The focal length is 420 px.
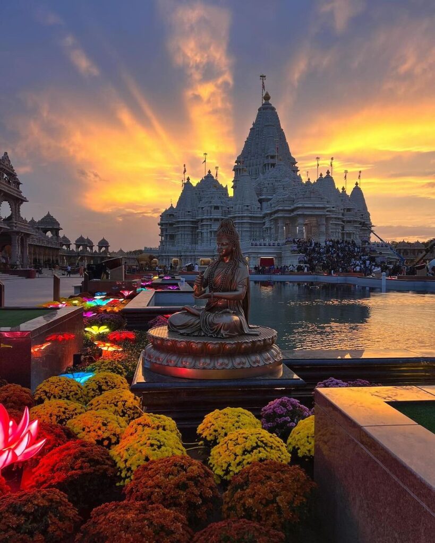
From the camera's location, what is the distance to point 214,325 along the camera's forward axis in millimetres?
4789

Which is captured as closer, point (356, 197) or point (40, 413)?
point (40, 413)

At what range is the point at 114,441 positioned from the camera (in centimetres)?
354

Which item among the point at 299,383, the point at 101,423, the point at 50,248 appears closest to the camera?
the point at 101,423

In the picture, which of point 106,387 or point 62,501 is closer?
point 62,501

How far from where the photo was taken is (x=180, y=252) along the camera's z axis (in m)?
64.2

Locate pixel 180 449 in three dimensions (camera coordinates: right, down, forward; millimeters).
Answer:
(-294, 1408, 3316)

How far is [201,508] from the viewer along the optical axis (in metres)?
2.60

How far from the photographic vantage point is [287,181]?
59.7 meters

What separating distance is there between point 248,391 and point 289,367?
1.23m

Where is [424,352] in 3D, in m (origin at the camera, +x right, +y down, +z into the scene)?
(2.96, 1.17, 6.00)

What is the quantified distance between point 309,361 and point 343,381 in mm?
496

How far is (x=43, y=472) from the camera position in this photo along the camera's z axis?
9.48ft

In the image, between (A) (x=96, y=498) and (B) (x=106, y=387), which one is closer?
(A) (x=96, y=498)

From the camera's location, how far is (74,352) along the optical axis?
7.88 meters

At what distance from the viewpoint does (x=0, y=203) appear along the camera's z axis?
149ft

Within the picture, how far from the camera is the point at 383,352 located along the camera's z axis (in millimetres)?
6031

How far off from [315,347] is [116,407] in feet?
18.6

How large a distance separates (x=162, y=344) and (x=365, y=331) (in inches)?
292

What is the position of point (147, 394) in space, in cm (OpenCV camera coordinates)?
(-72, 128, 436)

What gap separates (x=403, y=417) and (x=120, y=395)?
274cm

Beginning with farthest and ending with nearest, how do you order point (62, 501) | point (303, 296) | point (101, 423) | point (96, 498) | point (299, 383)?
1. point (303, 296)
2. point (299, 383)
3. point (101, 423)
4. point (96, 498)
5. point (62, 501)

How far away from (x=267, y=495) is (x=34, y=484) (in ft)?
5.09
